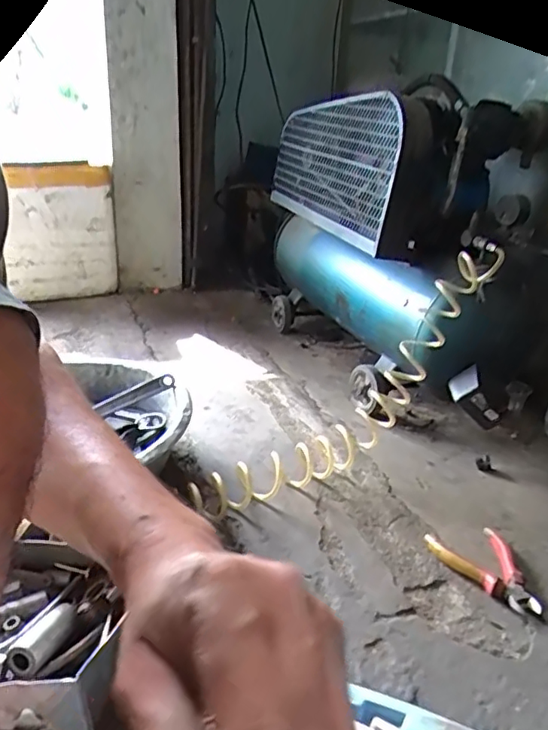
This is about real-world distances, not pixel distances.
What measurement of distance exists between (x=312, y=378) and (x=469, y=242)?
0.486m

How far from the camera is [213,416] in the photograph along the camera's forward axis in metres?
1.176

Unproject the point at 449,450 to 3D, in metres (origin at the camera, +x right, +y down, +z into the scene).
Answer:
(0.344, 0.168, 1.143)

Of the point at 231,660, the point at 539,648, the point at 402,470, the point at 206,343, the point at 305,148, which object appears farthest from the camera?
the point at 206,343

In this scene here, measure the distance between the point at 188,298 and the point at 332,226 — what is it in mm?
727

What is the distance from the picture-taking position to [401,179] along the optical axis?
1120 mm

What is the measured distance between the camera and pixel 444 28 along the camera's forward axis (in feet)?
4.447

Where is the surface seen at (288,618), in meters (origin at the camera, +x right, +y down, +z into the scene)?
(0.005, 0.092, 0.210)

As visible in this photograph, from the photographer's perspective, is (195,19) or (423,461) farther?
(195,19)

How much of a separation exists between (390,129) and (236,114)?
1147mm

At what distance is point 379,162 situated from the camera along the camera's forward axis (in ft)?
3.555

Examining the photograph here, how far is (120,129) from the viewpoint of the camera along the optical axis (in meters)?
1.644

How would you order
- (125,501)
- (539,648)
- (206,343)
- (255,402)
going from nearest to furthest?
(125,501) → (539,648) → (255,402) → (206,343)

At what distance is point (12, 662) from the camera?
607 millimetres

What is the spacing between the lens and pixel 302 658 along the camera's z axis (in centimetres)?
20.4

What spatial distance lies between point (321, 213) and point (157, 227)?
67.1cm

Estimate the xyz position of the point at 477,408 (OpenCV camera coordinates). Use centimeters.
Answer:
(36.8, 7.8, 105.1)

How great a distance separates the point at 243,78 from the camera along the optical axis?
2.000 meters

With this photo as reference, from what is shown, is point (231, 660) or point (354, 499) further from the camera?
point (354, 499)

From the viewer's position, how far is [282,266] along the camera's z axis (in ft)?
5.521

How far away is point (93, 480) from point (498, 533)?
0.771m

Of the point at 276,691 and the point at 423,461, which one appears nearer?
the point at 276,691

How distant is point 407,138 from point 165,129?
2.860 feet
